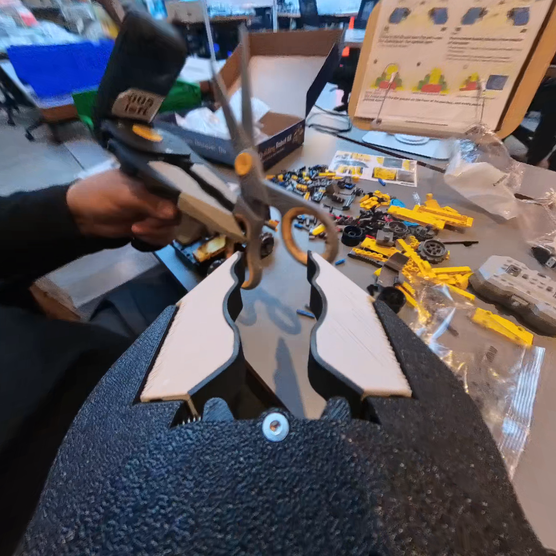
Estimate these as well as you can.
range to the instruction sheet at pixel (445,63) - 18.5 in
depth at pixel (95,265) - 52.3 in
greater camera distance (pixel (286,27), pixel (457,91)) - pixel (286,27)
camera-to-pixel (233,461) distance - 1.8 in
pixel (93,18) depth (from camera) - 46.2 in
further back: pixel (504,330) or pixel (26,290) - pixel (26,290)
